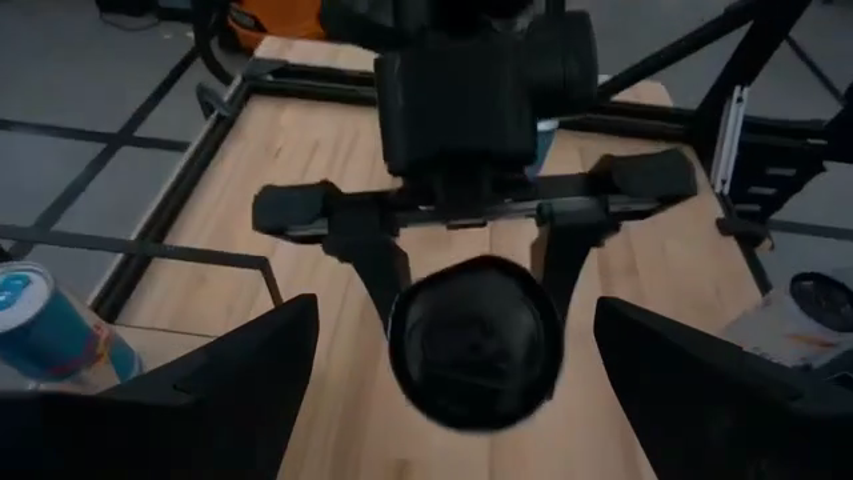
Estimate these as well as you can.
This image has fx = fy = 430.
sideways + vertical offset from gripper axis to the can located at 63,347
24.8 cm to the left / 10.2 cm down
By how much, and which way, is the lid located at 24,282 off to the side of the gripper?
25.7 cm to the left
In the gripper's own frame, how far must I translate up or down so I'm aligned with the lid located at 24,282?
5.5 cm down
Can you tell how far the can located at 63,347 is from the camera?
around 27.6 cm
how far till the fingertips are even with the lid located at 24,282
around 13.8 cm
